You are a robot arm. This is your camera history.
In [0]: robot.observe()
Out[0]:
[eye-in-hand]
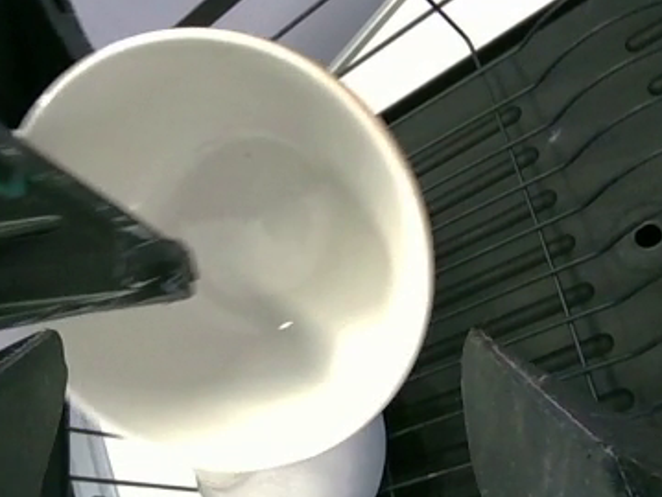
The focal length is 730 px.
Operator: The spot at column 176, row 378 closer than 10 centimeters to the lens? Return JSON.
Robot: {"estimate": false}
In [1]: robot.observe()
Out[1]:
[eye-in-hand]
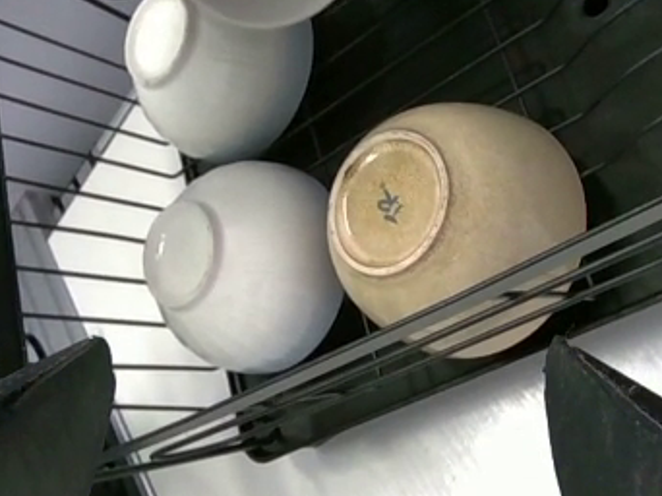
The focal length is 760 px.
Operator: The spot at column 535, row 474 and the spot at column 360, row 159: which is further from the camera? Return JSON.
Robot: {"estimate": "spot at column 535, row 474"}
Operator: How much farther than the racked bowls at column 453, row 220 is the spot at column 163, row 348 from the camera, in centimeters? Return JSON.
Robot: {"estimate_cm": 28.6}
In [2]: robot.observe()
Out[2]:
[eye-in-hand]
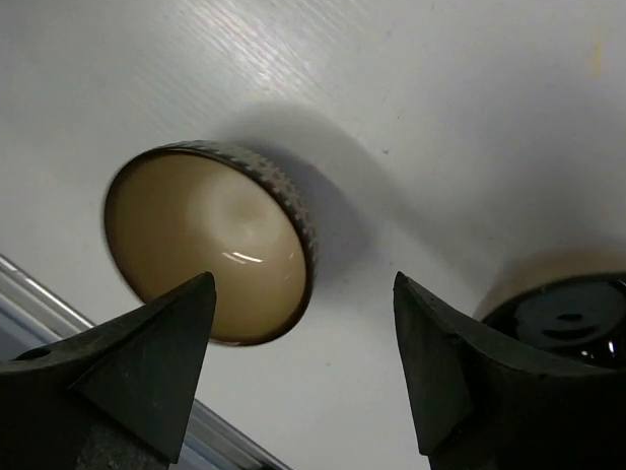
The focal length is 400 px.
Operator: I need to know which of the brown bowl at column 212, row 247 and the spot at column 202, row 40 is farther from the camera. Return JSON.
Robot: {"estimate": "brown bowl at column 212, row 247"}
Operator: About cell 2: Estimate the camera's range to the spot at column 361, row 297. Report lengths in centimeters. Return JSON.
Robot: {"estimate_cm": 25.5}
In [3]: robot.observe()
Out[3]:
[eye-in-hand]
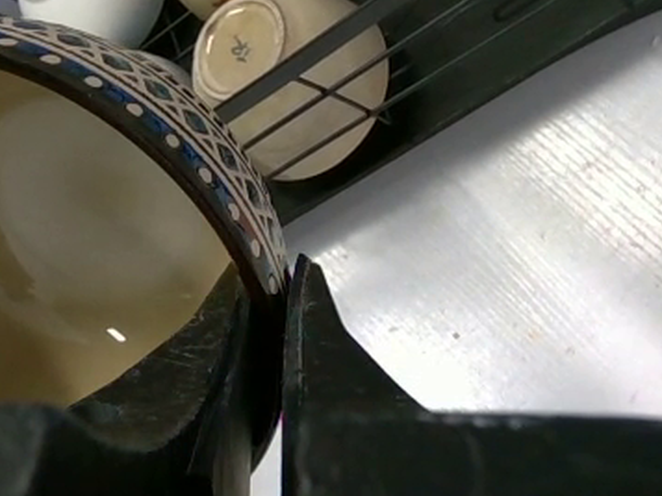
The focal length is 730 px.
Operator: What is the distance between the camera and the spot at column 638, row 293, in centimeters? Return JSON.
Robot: {"estimate_cm": 38.8}
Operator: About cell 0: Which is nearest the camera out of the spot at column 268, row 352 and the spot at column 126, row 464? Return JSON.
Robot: {"estimate": "spot at column 268, row 352"}
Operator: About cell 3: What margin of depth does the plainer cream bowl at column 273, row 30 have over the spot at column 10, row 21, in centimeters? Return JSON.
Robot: {"estimate_cm": 25.6}
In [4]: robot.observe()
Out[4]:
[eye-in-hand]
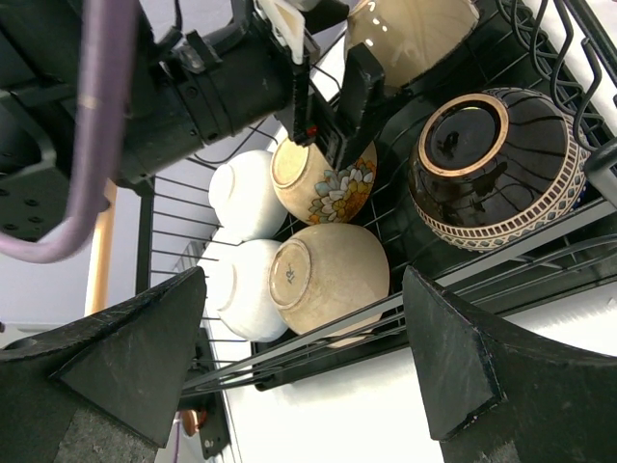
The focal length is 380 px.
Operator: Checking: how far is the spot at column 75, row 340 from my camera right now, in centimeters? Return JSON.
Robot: {"estimate_cm": 7.6}
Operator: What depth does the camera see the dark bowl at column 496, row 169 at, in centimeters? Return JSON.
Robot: {"estimate_cm": 21.2}
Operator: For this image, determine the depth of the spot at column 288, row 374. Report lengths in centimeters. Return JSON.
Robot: {"estimate_cm": 44.3}
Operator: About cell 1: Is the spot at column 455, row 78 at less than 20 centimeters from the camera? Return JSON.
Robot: {"estimate": false}
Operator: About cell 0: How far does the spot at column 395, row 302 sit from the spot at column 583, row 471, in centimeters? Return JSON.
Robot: {"estimate_cm": 10.2}
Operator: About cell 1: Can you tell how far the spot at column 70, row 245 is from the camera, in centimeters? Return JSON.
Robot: {"estimate_cm": 68.2}
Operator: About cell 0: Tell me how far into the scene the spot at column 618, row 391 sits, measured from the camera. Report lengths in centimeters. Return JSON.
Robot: {"estimate_cm": 35.7}
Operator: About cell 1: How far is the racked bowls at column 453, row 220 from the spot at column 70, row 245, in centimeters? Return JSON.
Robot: {"estimate_cm": 48.0}
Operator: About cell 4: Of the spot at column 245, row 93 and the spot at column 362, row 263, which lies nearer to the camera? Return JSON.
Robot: {"estimate": "spot at column 245, row 93"}
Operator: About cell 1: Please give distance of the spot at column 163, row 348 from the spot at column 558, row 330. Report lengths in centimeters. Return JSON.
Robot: {"estimate_cm": 32.9}
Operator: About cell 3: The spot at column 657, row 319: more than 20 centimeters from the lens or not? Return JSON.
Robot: {"estimate": true}
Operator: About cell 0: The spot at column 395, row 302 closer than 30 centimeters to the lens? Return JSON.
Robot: {"estimate": true}
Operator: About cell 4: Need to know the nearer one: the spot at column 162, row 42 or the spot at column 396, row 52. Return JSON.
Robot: {"estimate": "spot at column 162, row 42"}
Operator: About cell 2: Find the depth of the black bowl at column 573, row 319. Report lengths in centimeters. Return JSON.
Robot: {"estimate_cm": 19.6}
